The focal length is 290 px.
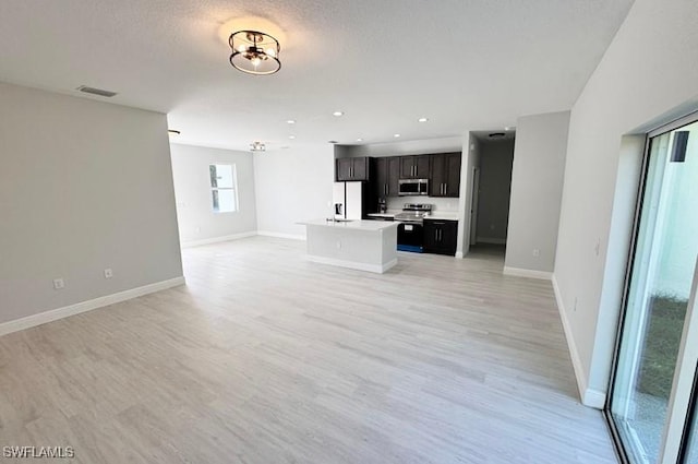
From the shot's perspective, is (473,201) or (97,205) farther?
(473,201)

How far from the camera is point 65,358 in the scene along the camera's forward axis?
2598 millimetres

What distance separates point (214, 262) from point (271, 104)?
3.61m

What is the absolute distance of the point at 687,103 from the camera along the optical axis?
44.6 inches

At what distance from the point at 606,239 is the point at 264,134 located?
5.67 meters

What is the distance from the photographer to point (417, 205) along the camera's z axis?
723 centimetres

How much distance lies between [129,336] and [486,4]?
4120 mm

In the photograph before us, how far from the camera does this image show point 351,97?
11.5ft

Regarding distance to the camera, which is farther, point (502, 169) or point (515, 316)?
point (502, 169)

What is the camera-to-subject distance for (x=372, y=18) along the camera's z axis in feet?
6.09

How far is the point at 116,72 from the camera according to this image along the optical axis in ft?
8.84

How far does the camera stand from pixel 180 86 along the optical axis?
3090mm

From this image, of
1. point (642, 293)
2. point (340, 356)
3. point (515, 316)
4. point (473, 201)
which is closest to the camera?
point (642, 293)

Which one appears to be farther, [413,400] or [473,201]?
[473,201]

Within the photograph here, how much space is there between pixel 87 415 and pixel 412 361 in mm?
2385

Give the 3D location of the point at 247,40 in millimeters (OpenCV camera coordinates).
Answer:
(-717, -1342, 2031)

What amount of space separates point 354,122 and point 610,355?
170 inches

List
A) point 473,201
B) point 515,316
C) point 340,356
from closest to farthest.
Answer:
point 340,356 < point 515,316 < point 473,201

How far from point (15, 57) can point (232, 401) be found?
326 centimetres

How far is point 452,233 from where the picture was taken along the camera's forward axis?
20.5ft

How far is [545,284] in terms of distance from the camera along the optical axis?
448 cm

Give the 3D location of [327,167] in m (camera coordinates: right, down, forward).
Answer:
(-0.57, -1.73, 7.79)

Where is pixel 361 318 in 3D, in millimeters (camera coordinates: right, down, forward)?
(146, 1002, 3359)
